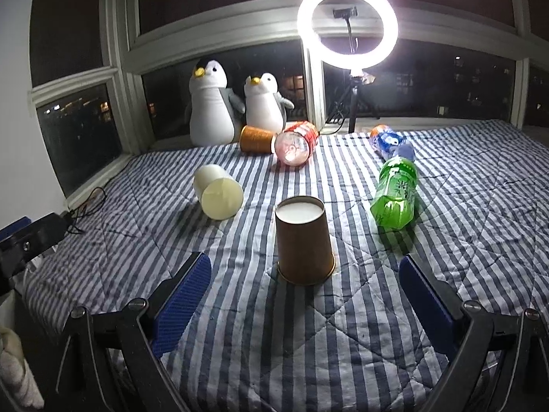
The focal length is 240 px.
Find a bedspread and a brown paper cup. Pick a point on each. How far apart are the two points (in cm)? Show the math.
Bedspread: pixel (510, 224), depth: about 29.4 cm
Brown paper cup: pixel (303, 244), depth: about 24.4 cm
Offset across the image: about 34.8 cm
Depth offset = 29.4 - 24.4 = 5.0 cm
Distance = sqrt(offset across the image^2 + depth offset^2) = sqrt(34.8^2 + 5.0^2) = 35.2 cm
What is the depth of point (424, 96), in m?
0.771
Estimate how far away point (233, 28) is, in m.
0.622
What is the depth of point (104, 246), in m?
0.332
